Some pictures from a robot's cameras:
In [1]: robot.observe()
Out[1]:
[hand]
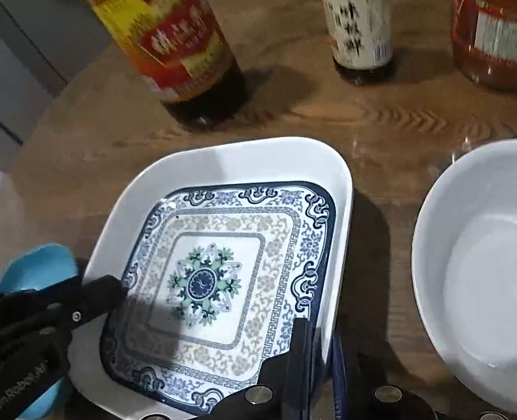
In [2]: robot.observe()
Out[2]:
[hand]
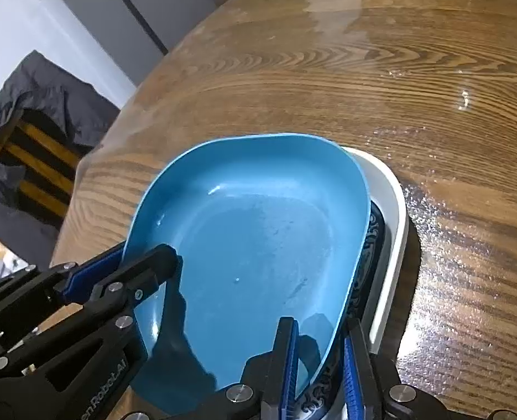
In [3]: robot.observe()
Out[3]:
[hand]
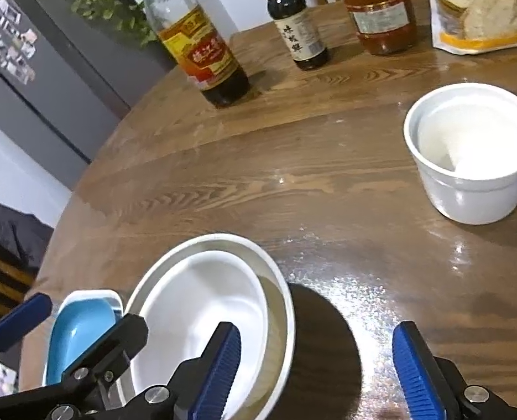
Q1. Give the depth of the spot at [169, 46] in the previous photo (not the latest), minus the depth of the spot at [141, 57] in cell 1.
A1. 113.5 cm

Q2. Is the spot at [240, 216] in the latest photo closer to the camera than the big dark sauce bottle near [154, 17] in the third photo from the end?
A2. nope

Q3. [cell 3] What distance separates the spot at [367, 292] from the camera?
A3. 21.1 cm

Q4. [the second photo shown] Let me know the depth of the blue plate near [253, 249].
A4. 15.9 cm

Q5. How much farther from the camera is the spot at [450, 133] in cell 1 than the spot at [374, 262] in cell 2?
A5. 5.5 cm

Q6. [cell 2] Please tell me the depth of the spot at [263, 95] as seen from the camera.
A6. 26.5 cm

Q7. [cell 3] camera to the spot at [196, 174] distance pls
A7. 38.9 cm

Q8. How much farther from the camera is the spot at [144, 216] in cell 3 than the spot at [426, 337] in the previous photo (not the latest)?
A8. 27.4 cm

